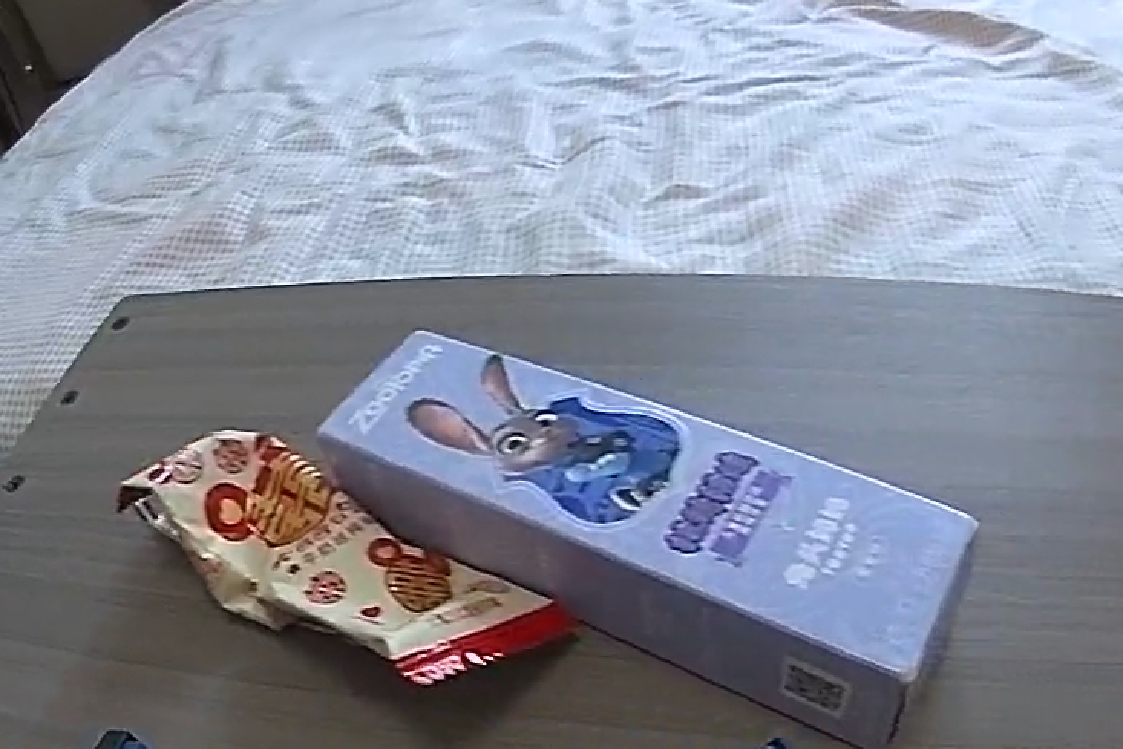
Side to side, the width of the box at (788, 578) is about 5.1 cm.
Measured from the camera, the red snack wrapper at (268, 530) is 24.1 cm away.
The distance of the red snack wrapper at (268, 530) from the box at (788, 578) is about 13.2 cm.
